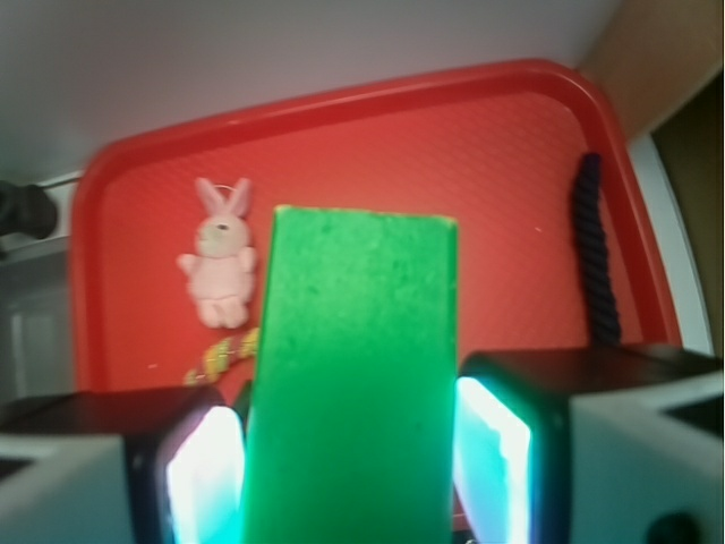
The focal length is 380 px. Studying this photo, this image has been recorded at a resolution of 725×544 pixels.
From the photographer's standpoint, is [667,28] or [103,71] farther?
[103,71]

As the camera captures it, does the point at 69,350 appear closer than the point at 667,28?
No

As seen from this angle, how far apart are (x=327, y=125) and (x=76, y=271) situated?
223 millimetres

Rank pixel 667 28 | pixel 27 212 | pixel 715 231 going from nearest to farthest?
pixel 667 28, pixel 715 231, pixel 27 212

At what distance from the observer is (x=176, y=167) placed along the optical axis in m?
0.292

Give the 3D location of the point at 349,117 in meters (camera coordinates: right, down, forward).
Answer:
(0.004, -0.122, 0.282)

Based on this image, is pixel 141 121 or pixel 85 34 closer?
pixel 85 34

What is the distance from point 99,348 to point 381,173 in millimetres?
247

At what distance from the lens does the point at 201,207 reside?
11.16 inches

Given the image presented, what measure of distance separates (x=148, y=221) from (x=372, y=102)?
19.4 cm

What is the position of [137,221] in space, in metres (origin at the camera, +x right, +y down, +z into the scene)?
(-0.163, -0.044, 0.288)

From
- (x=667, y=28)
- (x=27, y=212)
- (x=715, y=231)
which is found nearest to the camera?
(x=667, y=28)

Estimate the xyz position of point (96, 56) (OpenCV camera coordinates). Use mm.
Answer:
(-154, -138, 216)

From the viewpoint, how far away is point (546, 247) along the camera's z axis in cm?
25.4

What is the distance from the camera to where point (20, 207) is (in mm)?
275

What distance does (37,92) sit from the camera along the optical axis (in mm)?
231

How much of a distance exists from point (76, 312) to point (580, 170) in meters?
0.380

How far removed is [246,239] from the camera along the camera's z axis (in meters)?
0.254

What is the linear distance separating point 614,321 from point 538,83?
180 mm

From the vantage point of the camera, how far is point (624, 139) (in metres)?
0.246

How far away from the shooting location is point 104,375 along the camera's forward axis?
0.881 ft

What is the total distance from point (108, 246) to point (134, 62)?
138 mm

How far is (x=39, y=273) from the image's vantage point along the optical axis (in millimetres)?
294
